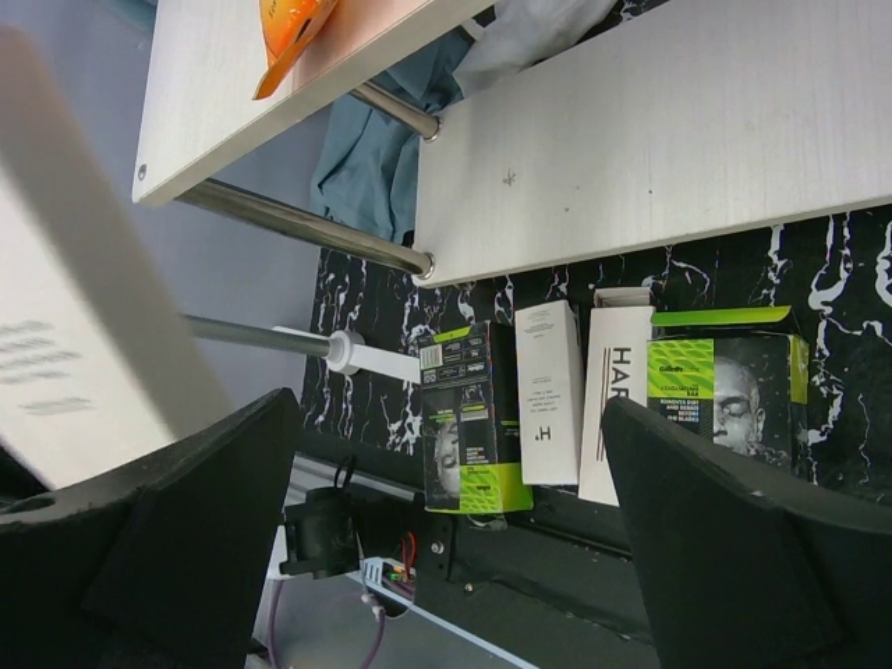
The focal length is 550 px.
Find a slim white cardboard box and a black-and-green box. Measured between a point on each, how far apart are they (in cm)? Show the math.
Slim white cardboard box: at (549, 356), depth ≈ 50.0 cm
Black-and-green box: at (468, 363), depth ≈ 54.1 cm
Offset in the image plane ≈ 7.3 cm
Depth offset = 54.1 - 50.0 = 4.1 cm
Distance = sqrt(offset in the image plane^2 + depth offset^2) = sqrt(7.3^2 + 4.1^2) = 8.4 cm
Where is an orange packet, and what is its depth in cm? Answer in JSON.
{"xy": [293, 21], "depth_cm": 20.6}
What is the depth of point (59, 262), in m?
0.133
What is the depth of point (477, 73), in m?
0.624
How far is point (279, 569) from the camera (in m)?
0.527
